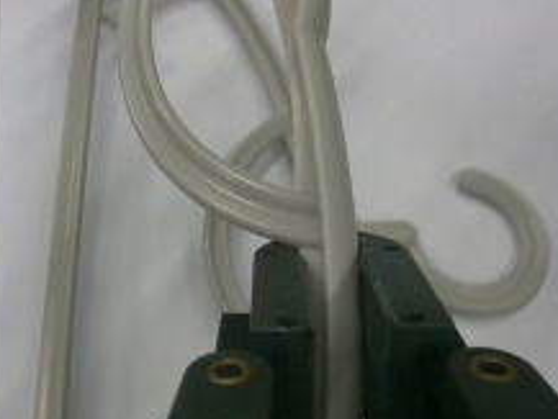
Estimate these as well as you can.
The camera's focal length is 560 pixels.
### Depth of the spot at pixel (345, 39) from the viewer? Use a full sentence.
The spot at pixel (345, 39) has a depth from the camera of 28.0cm.

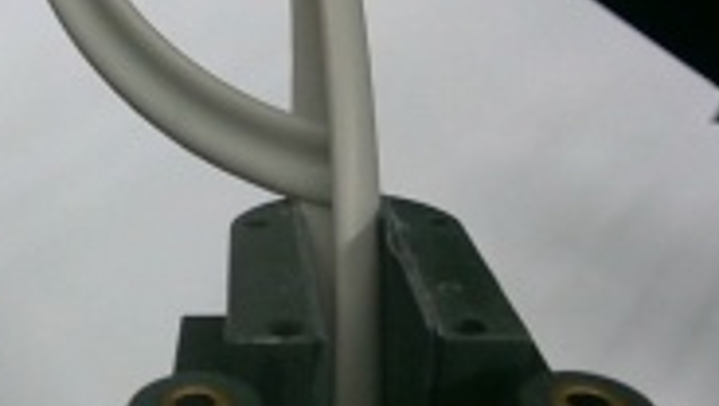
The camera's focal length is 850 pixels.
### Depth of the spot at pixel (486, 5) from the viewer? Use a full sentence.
The spot at pixel (486, 5) has a depth from the camera of 63.2cm.

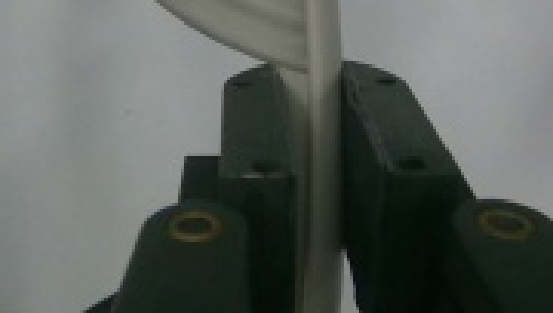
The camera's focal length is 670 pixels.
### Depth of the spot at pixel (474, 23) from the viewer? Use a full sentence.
The spot at pixel (474, 23) has a depth from the camera of 17.7cm.

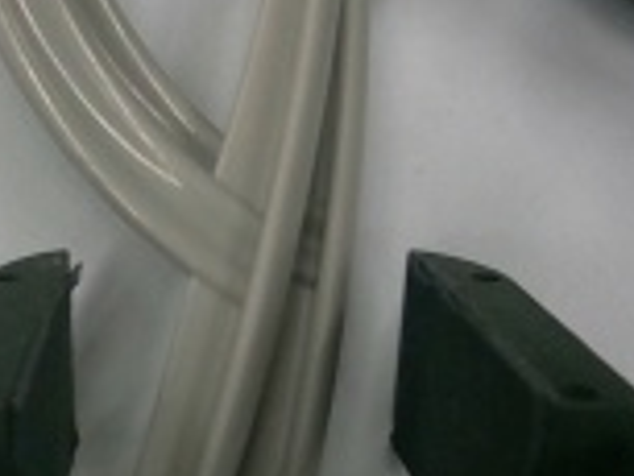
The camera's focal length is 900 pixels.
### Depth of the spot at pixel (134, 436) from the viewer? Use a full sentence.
The spot at pixel (134, 436) has a depth from the camera of 11.3cm.

